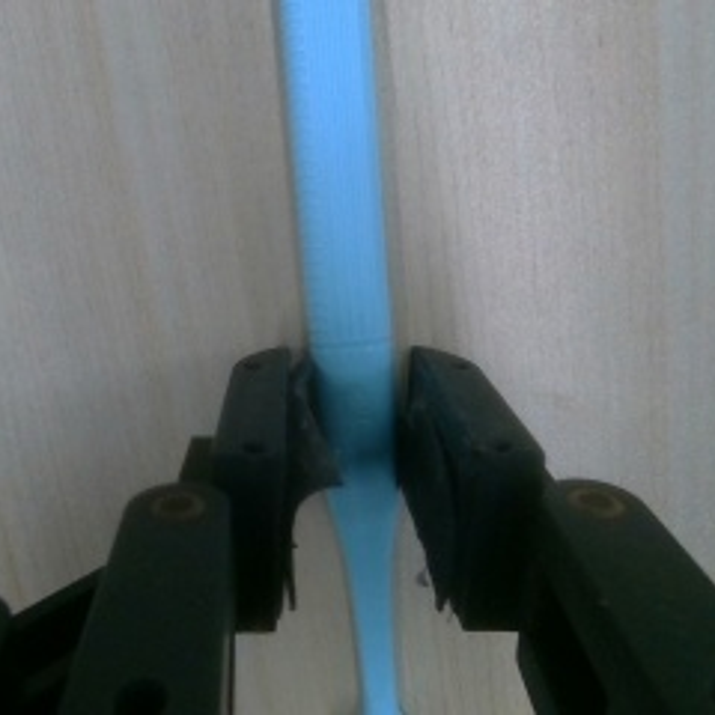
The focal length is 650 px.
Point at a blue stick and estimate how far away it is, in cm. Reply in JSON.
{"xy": [347, 224], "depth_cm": 9.1}
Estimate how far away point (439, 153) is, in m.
0.101
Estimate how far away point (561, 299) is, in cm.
10.7
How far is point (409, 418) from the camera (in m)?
0.092
